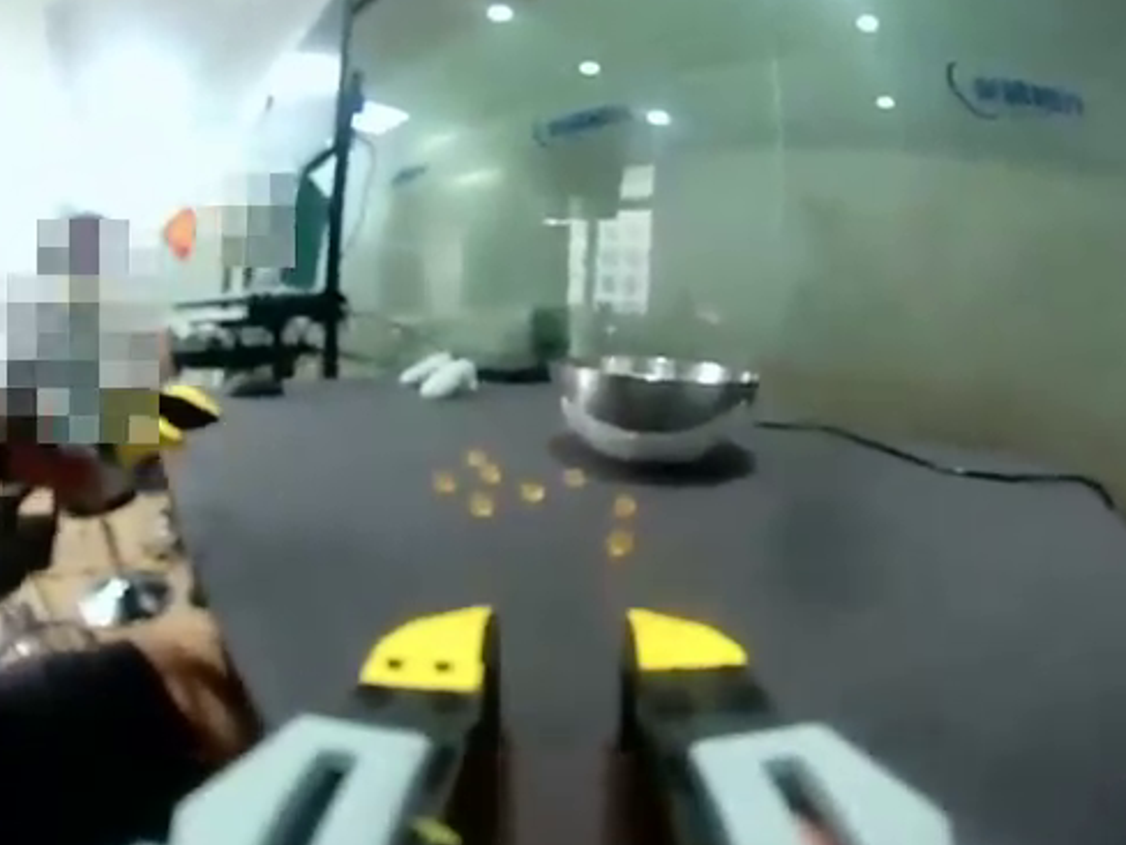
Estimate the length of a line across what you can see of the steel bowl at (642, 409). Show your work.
Physical span ≈ 15.9 cm
Opposite edges: (561, 405), (746, 416)
Span in pixels = √((746 − 561)² + (416 − 405)²) = 185 px
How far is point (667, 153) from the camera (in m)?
0.763
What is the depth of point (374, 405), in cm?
66.6
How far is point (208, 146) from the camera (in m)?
2.143
